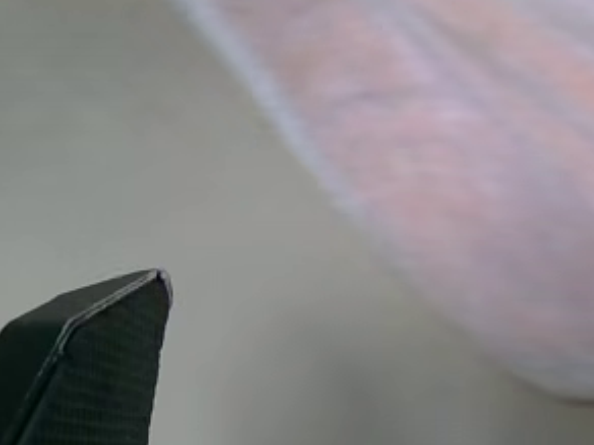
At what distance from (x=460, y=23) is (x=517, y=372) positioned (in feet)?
0.382

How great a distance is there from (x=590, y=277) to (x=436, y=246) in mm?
34

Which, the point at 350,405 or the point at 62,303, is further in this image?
the point at 350,405

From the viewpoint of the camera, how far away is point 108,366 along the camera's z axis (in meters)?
0.082

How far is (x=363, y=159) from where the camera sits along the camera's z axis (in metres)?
0.189

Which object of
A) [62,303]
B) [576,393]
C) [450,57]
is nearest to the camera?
[62,303]

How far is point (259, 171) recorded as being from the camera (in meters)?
0.191

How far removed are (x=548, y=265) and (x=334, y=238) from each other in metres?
0.047

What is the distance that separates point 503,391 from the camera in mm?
150

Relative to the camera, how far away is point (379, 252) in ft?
0.567

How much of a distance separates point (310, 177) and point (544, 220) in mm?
55

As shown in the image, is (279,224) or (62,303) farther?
(279,224)

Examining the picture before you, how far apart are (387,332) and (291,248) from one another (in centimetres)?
2.9

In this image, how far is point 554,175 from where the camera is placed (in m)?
0.188

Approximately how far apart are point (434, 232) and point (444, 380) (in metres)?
0.036

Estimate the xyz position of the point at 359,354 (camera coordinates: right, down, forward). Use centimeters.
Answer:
(1.2, 2.6, 15.8)

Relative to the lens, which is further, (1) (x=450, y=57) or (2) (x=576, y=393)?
(1) (x=450, y=57)

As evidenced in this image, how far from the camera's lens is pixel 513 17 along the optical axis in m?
0.232

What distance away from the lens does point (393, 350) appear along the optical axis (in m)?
0.158

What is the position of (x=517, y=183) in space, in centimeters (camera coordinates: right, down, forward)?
(5.2, -0.9, 18.5)

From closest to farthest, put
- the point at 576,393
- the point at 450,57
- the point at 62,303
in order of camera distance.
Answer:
the point at 62,303, the point at 576,393, the point at 450,57

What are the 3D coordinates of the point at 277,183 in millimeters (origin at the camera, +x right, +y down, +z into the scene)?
(-4, -9, 188)

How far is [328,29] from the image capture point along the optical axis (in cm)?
22.0
